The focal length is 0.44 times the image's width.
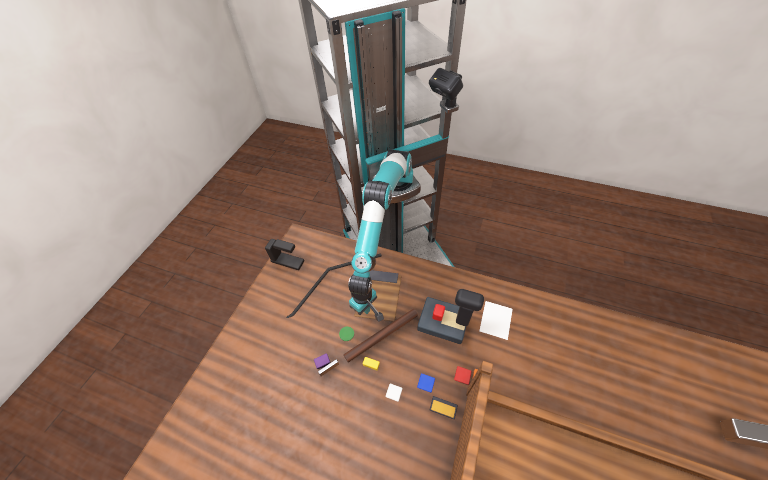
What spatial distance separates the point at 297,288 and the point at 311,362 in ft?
1.114

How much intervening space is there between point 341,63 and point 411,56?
0.334 meters

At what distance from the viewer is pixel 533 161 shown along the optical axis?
9.833 feet

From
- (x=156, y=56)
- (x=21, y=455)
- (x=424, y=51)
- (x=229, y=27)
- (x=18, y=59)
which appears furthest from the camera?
(x=229, y=27)

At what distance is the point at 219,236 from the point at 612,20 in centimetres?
299.8

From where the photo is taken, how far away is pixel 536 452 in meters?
1.119

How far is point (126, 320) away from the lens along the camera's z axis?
234.7 centimetres

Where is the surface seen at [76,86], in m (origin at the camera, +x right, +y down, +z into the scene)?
(-1.746, -0.871, 2.003)

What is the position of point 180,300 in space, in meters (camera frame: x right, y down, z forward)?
(-1.397, 0.415, 2.423)

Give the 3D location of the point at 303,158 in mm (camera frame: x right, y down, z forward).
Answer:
(-747, -756, 3275)

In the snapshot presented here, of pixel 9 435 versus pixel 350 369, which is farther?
pixel 9 435

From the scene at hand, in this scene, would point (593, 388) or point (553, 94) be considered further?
point (553, 94)

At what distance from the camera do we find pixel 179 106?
2.666 m

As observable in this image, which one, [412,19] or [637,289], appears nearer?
[412,19]

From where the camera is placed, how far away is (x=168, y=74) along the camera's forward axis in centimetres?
251.6

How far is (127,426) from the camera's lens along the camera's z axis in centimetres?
195.8

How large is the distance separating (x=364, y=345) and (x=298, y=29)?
2.612m

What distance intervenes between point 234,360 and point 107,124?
6.104ft

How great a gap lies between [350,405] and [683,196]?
3051 millimetres

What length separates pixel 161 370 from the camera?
213.8cm

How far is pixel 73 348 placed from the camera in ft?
7.359

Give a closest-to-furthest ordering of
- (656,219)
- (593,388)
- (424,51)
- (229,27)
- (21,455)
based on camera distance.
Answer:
(593,388), (424,51), (21,455), (656,219), (229,27)

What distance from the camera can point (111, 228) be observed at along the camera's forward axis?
240.5 cm
